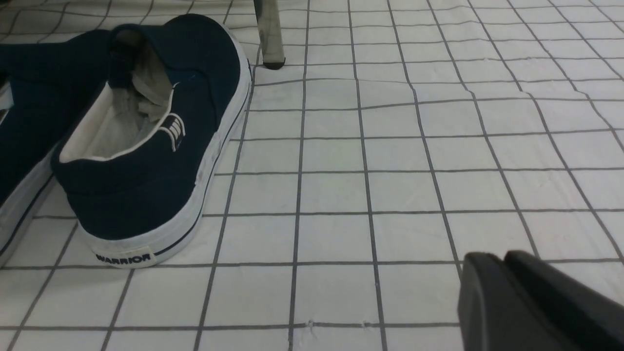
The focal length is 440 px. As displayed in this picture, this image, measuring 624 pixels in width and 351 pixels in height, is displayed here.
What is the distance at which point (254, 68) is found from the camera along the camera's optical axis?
438 millimetres

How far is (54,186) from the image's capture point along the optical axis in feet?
1.062

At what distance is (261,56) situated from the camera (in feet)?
1.487

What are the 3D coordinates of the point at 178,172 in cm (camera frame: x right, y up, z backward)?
(-7.8, 0.4, -25.8)

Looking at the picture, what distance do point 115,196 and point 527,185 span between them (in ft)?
0.882

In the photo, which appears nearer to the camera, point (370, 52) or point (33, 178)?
point (33, 178)

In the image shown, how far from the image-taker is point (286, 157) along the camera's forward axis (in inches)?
13.48

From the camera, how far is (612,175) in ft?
1.051

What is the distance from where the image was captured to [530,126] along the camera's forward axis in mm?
364

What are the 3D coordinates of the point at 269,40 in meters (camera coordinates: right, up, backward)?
(-0.040, 0.130, -0.414)

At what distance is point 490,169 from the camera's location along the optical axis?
32.8cm

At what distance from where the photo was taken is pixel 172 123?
26.2cm

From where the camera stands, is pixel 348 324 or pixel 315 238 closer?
pixel 348 324

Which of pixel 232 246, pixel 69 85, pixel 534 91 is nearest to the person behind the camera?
pixel 232 246

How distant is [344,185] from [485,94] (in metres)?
0.175

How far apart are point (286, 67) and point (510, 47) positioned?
23.4 centimetres

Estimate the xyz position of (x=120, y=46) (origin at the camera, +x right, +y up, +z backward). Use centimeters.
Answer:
(-13.5, 9.4, -31.2)

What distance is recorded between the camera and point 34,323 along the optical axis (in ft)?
0.809

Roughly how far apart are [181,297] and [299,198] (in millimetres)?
102

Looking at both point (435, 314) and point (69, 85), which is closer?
point (435, 314)

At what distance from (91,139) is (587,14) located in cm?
54.3

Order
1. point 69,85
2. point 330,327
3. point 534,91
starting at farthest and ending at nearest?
1. point 534,91
2. point 69,85
3. point 330,327

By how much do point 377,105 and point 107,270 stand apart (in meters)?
0.249
